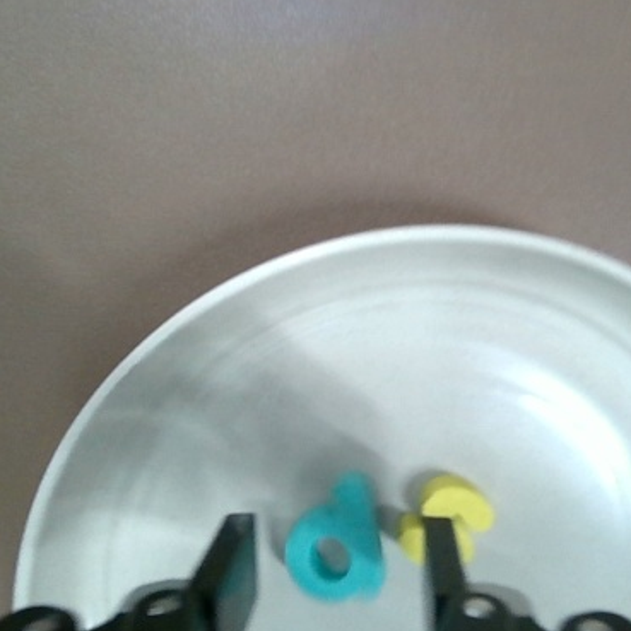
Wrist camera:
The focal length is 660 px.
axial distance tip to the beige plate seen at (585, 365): 1.1 cm
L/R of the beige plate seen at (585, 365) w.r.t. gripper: right
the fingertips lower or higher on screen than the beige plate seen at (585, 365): lower
